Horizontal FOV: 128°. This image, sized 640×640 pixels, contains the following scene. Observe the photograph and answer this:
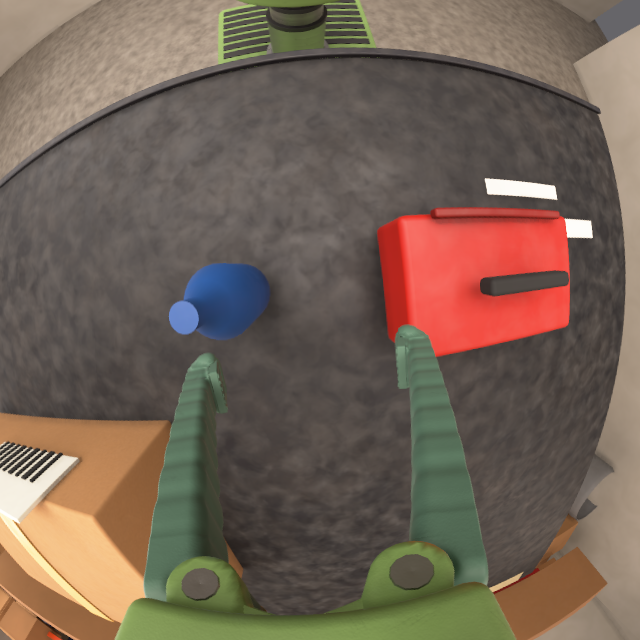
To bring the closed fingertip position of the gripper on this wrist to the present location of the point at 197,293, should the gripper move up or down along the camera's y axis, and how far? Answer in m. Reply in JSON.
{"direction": "up", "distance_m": 0.060}

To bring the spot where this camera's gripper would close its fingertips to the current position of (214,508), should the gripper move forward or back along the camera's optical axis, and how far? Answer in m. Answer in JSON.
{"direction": "back", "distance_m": 0.147}

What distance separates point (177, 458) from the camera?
0.095 metres

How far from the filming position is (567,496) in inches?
23.61

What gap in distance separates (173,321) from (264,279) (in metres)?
0.206

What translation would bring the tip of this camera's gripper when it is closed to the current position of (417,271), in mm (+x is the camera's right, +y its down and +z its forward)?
(123, -92, 89)

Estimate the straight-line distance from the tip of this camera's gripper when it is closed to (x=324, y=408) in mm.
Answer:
273

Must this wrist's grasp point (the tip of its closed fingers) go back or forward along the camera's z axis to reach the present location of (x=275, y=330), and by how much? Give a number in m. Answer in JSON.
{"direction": "forward", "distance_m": 0.218}

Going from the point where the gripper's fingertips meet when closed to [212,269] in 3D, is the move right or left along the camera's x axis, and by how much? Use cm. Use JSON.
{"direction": "left", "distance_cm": 10.8}

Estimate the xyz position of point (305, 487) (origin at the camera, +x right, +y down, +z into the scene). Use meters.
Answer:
(-0.029, 0.337, 0.510)

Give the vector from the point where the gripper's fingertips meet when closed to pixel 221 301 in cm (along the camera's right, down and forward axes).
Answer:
(-8.5, -5.3, 3.3)

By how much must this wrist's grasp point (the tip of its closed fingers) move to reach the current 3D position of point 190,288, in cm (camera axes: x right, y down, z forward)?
(-12.2, -6.7, 3.8)

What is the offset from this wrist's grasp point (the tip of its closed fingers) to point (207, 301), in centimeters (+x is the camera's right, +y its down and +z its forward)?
(-9.4, -5.2, 1.8)

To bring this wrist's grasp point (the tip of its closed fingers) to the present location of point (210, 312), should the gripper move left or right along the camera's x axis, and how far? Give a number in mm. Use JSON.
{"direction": "left", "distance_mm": 91}

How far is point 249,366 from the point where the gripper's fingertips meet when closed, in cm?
25.4

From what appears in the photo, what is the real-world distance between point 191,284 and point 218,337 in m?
0.067

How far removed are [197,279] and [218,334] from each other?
62 millimetres

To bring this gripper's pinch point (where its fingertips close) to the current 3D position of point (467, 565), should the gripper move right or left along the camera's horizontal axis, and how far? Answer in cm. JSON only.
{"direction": "right", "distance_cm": 4.1}

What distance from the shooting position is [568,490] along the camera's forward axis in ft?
1.943

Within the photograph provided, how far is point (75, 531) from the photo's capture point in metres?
0.215
